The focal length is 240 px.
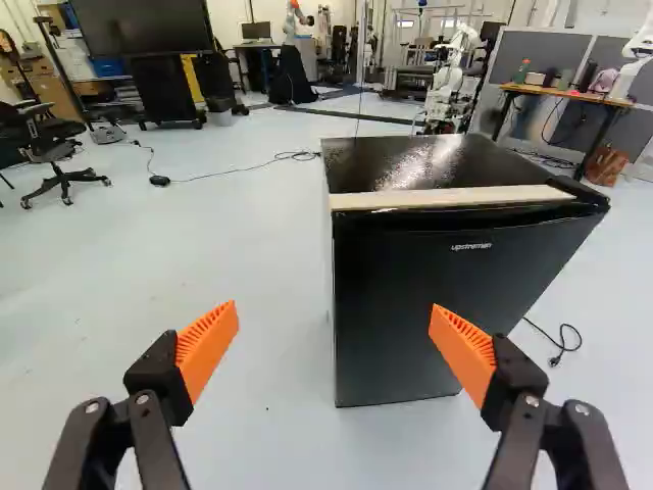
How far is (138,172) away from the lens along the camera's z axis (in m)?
2.594

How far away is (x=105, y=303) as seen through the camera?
1.228 metres

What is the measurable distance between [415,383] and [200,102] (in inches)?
208.12

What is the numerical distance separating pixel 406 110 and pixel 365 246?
524.1 cm

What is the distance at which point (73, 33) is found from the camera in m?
2.943

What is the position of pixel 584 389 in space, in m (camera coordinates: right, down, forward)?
(0.978, 0.527, 0.929)

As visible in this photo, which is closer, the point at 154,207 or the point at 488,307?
the point at 488,307

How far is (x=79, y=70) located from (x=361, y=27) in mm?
6027

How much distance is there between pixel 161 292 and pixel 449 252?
1.431 meters

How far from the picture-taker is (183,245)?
160.2 cm

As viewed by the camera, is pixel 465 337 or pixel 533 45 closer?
pixel 465 337

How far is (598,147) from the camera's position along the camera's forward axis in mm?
2361

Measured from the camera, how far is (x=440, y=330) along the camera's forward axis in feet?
0.557

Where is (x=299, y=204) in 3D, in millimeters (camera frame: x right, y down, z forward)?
(-303, -421, 2020)

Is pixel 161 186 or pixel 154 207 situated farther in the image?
pixel 161 186

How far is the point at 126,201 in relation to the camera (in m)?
2.081

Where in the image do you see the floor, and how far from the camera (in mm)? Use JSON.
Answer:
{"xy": [123, 297], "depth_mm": 1260}

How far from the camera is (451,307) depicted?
537 mm
